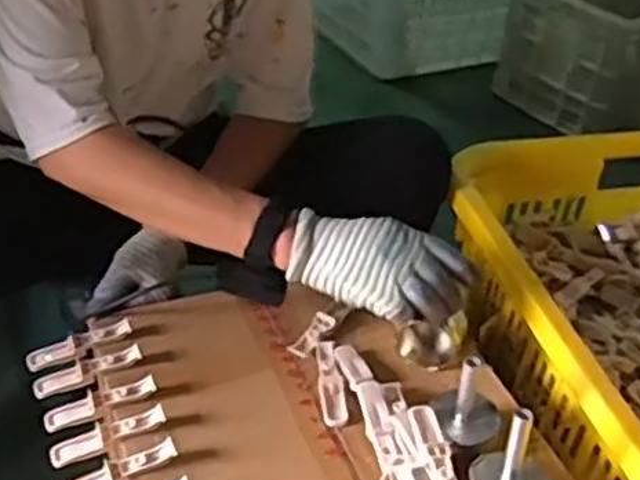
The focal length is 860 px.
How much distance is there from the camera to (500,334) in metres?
0.934

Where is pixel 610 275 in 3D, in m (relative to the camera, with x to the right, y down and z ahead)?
(0.360, 0.045, 1.074)

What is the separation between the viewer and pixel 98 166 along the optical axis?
0.789m

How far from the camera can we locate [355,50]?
219.0cm

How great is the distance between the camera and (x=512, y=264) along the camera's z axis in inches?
33.06

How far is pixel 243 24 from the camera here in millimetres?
999

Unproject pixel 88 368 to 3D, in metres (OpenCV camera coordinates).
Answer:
(-0.210, 0.117, 0.774)

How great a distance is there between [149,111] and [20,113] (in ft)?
0.641

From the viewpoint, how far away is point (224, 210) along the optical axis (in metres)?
0.785

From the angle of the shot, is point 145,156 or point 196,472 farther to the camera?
point 145,156

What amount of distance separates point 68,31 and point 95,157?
0.398ft

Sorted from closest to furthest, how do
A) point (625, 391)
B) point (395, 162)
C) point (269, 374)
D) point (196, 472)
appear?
1. point (196, 472)
2. point (269, 374)
3. point (625, 391)
4. point (395, 162)

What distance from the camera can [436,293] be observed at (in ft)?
2.455

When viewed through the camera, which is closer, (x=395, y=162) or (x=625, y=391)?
(x=625, y=391)

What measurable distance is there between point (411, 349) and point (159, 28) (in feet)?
1.466

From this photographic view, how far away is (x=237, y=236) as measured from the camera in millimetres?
785

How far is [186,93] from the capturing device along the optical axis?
3.354ft

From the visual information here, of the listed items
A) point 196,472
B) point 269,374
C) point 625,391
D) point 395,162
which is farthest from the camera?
point 395,162

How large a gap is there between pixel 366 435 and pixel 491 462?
11.6cm

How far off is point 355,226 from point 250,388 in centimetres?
17.4

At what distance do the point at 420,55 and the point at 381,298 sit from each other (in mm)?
1507

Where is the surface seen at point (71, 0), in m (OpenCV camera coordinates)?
(-0.230, -0.219, 0.813)

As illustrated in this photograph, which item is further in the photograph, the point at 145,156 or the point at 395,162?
the point at 395,162
